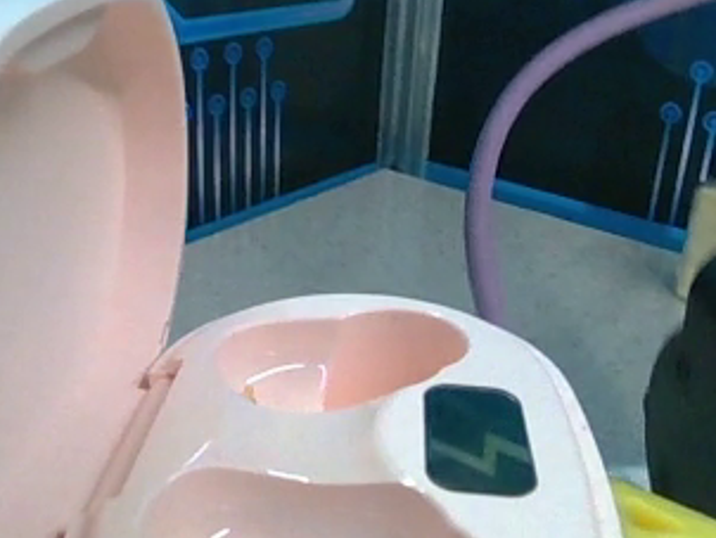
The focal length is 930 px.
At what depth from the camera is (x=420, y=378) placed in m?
0.094

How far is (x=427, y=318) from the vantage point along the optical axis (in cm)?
9.4

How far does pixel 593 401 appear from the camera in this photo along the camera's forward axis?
20.54 inches

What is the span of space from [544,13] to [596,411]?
430 mm

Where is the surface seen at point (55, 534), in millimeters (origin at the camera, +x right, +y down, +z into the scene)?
(-22, 19, 67)

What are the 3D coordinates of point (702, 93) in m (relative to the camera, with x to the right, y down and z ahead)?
(0.282, -0.144, 0.752)

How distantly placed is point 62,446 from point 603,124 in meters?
0.789

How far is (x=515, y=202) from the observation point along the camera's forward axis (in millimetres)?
864

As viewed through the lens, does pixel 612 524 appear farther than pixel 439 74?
No

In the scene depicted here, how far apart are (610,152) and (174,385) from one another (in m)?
0.780

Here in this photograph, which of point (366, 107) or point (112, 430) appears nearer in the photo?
point (112, 430)

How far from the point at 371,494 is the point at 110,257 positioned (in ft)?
0.121

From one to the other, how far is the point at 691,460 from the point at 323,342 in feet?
0.417

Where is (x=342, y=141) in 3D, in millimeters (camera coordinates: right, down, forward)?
(-15, -122, 873)

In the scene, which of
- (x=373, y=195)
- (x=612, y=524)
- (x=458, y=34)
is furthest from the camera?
(x=458, y=34)

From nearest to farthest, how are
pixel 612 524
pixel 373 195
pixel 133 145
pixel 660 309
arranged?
pixel 612 524
pixel 133 145
pixel 660 309
pixel 373 195

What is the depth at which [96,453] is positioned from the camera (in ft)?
0.250

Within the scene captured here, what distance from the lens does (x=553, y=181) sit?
85.8 cm

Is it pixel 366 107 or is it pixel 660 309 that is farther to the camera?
pixel 366 107

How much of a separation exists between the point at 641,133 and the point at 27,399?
78.1 centimetres

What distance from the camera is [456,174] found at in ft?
2.980

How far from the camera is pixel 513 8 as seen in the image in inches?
32.56

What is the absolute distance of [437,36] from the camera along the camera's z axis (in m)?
0.875
